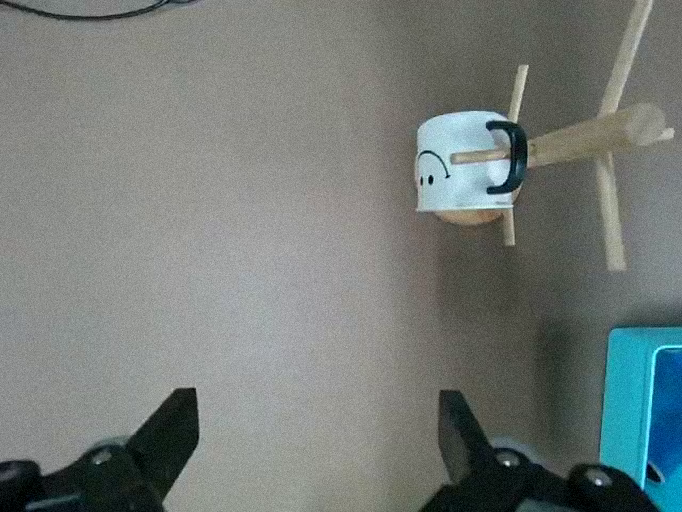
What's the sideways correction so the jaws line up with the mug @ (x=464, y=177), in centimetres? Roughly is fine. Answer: Something like 11 centimeters right.
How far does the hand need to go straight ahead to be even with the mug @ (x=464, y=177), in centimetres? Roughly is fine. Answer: 20 centimeters from the fingertips.
